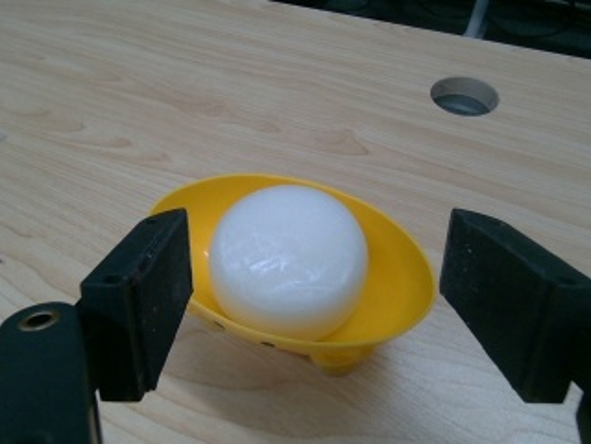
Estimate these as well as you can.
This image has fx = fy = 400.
Query: Next, the distance between the shallow yellow plastic bowl at (398, 298) and the white ball at (289, 254).
A: 2.1cm
B: 3.2cm
C: 1.3cm
D: 5.0cm
Result: D
Query: Set the gripper width for the white ball: how wide is it?
A: 4.2cm
B: 6.3cm
Result: B
Query: What's the camera depth reading for the white ball?
A: 8.7cm
B: 15.5cm
Result: B
